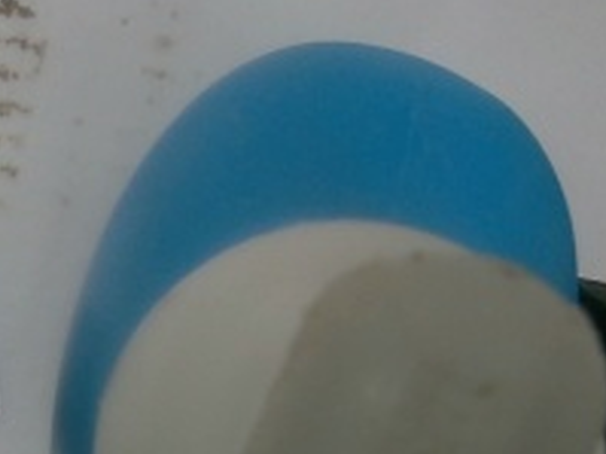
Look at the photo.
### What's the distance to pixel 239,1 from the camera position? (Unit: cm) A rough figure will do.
22 cm

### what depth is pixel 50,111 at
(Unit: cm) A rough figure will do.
22 cm

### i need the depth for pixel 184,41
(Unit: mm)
224 mm

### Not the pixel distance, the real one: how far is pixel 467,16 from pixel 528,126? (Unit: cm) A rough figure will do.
4 cm

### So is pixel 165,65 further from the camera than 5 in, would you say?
yes

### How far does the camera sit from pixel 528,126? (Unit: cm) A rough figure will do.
23 cm

